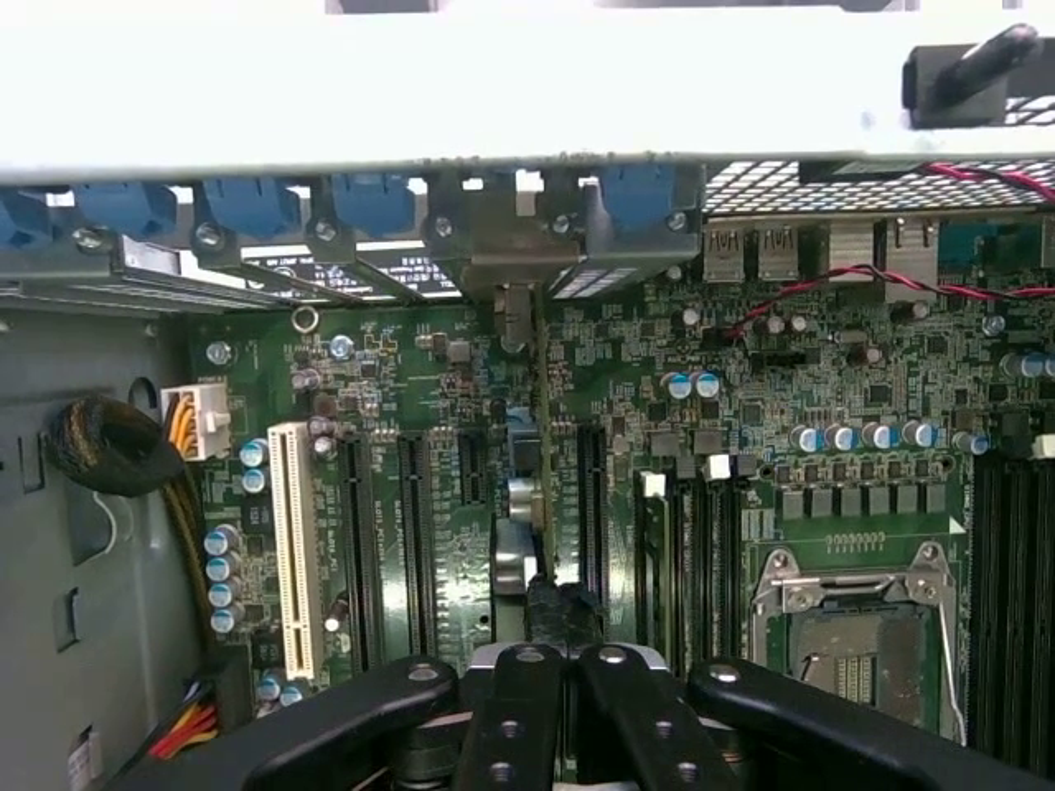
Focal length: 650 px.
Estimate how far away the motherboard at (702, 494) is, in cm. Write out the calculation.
Physical span: about 28.9 cm
Endpoints: (200, 471), (1013, 509)
Span in pixels = sqrt((1013 - 200)^2 + (509 - 471)^2) = 814 px
Depth = focal length * physical span / span in pixels = 650 * 28.9 / 814 = 23.1 cm
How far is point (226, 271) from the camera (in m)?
0.12
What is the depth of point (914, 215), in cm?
19.1
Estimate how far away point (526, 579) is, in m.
0.16
